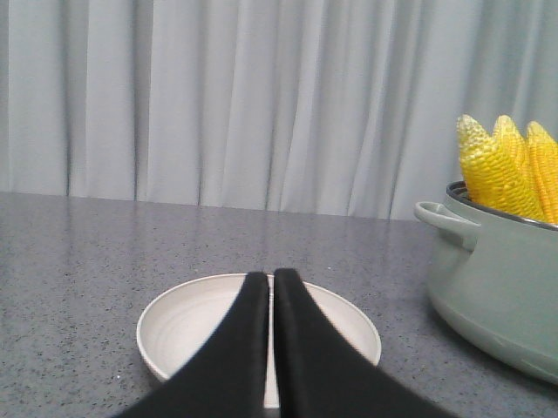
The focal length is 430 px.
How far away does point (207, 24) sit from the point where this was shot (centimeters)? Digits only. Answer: 75.7
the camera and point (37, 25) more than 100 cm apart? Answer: No
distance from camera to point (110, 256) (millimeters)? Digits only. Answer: 538
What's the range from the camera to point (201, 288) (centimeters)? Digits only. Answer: 42.0
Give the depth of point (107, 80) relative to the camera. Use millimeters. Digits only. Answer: 744
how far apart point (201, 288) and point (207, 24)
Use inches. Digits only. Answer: 20.2
